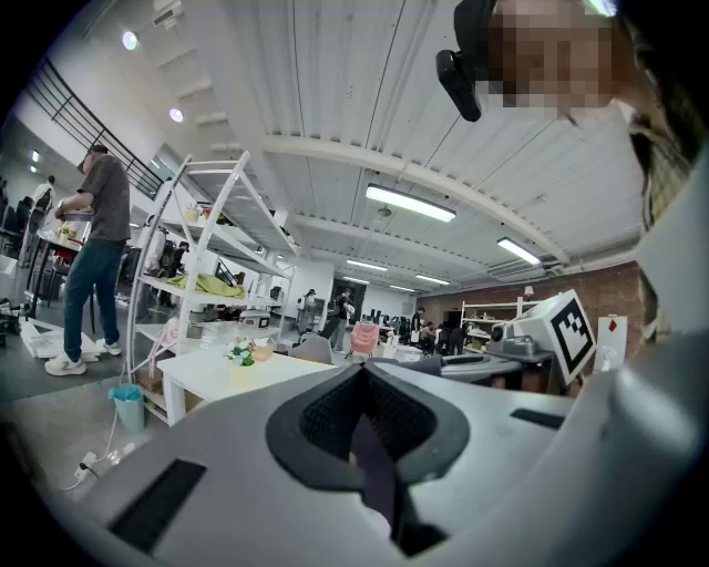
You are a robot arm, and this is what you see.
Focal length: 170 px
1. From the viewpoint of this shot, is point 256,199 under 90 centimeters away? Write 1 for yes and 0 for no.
0
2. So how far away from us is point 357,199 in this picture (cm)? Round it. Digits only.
265
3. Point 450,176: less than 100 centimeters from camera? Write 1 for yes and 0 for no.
0
